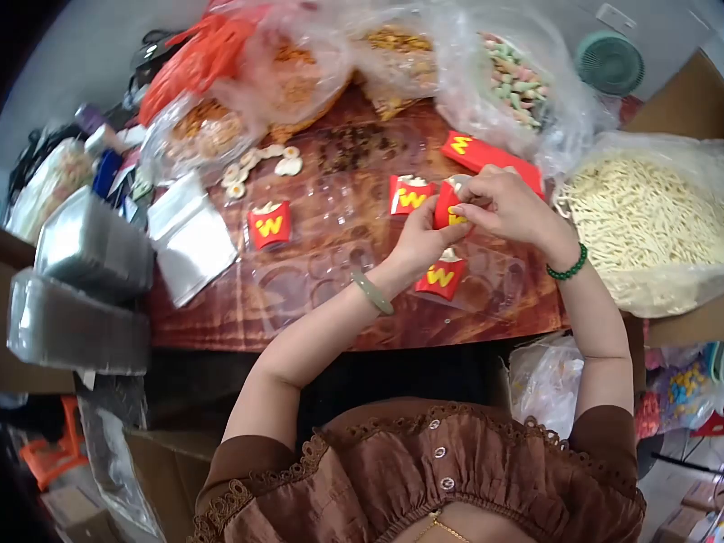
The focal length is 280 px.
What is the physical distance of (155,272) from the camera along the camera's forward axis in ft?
1.49

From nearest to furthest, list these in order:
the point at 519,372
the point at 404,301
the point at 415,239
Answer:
the point at 415,239 < the point at 404,301 < the point at 519,372

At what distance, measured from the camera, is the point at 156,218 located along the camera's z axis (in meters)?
0.49

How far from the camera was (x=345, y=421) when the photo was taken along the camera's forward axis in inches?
9.69

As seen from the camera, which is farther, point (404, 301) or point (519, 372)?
point (519, 372)

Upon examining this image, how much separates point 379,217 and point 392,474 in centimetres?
38.1

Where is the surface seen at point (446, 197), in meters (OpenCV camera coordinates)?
(0.104, -0.094, 0.330)

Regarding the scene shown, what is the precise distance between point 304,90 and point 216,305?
41.9cm

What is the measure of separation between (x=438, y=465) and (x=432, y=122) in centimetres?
59.8

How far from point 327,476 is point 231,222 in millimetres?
455

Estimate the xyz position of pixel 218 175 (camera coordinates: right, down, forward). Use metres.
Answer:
(-0.293, -0.191, 0.480)

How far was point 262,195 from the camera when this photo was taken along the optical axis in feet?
1.62

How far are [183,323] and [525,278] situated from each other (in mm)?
636

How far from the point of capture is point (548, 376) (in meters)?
0.61

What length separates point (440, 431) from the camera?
22.1 centimetres

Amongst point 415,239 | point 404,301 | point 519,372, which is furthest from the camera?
point 519,372

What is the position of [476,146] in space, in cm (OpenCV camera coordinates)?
(21.7, -24.6, 46.8)

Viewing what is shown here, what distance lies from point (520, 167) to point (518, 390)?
0.61 meters

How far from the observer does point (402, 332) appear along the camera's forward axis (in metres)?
0.43

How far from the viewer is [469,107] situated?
42.8cm

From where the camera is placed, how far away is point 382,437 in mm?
224

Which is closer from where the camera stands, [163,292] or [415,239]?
[415,239]
